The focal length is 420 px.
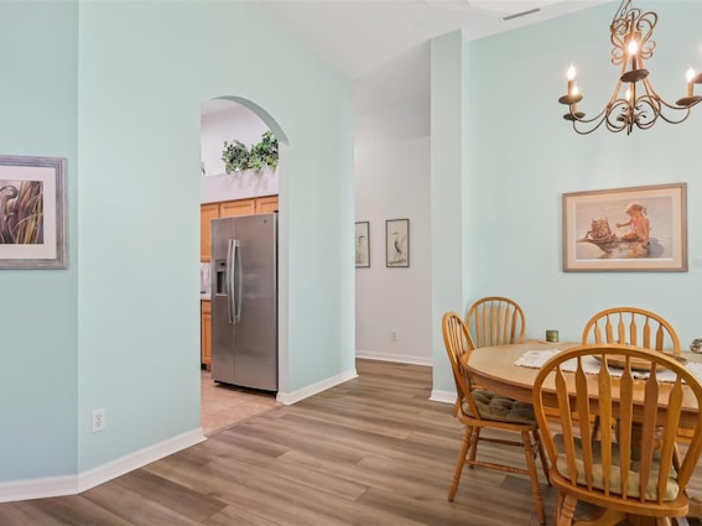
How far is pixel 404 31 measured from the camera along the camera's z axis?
3.71 meters

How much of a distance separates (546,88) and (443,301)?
79.7 inches

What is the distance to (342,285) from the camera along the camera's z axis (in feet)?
14.7

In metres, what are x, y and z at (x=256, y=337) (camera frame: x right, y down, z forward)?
(-0.90, 0.71, 3.99)

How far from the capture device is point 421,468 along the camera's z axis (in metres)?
2.52

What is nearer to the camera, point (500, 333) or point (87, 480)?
point (87, 480)

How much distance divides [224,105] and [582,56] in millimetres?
3927

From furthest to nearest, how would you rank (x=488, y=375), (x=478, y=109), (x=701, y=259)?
(x=478, y=109) > (x=701, y=259) > (x=488, y=375)

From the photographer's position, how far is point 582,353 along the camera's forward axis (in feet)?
4.74

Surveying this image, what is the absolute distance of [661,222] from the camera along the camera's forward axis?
3252 mm

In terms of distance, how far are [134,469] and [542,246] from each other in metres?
3.45

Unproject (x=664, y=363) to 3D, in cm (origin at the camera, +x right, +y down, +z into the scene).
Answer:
(97, 31, 133)

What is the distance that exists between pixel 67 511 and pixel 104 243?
1384 mm

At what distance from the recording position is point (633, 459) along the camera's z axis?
186 cm

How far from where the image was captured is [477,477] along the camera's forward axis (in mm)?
2423

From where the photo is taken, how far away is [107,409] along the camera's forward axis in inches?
94.2

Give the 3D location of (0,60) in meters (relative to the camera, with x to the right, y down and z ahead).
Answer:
(-1.82, -1.06, 2.15)

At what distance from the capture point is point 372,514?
6.72 feet

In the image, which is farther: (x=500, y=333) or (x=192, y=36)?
(x=500, y=333)

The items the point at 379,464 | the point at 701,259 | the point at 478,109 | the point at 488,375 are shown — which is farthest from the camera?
the point at 478,109

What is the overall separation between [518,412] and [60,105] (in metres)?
2.91

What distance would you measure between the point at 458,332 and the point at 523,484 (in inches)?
35.0
